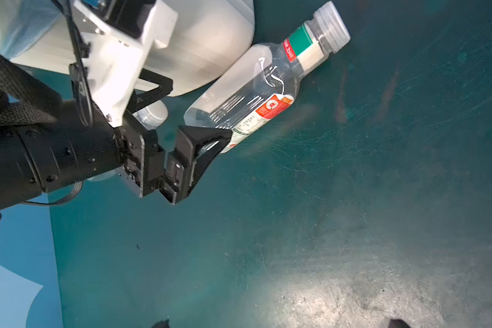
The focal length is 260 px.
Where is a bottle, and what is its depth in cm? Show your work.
Location: (255, 90)
Edge pixels: (247, 51), (294, 99)
Apparent span = √((294 − 247)² + (99 − 51)²) = 67 px
True span ≈ 6.7 cm
Depth = focal length × true span ÷ apparent span = 260 × 6.7 ÷ 67 = 26.0 cm
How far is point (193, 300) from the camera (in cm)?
41.9
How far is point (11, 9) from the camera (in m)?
0.179
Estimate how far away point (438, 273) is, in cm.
24.5
